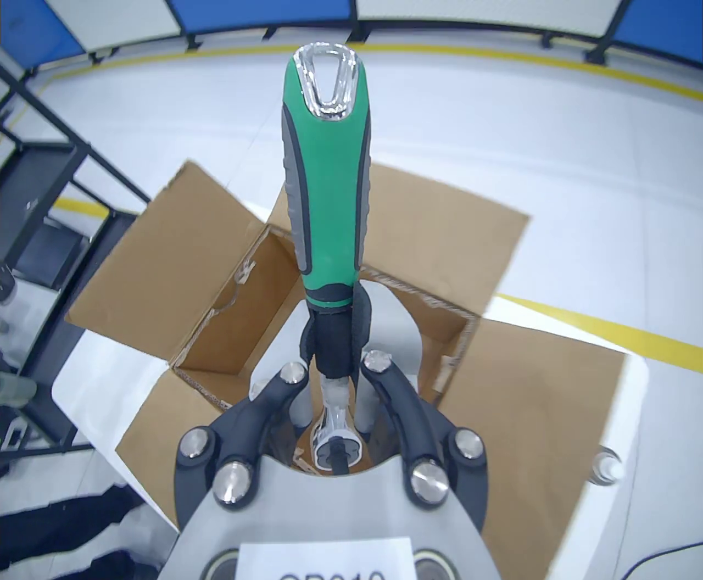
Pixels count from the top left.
(1) What depth does the camera see the surface at 269,304 at in cm? Number only.
Solution: 46.0
(2) distance camera the surface at 140,171
In cm, please. Number only.
Solution: 161.9
(3) Roughly how far is the surface at 401,121 from the surface at 66,71 in the actual scene in cm? Number only.
Solution: 362.7
(4) How far apart are the surface at 269,304 and the surface at 518,435 in real space, point to point in cm? Number only.
Solution: 37.7
(5) quick check: the surface at 401,121 or the surface at 66,71 closer to cam?
Solution: surface at 401,121
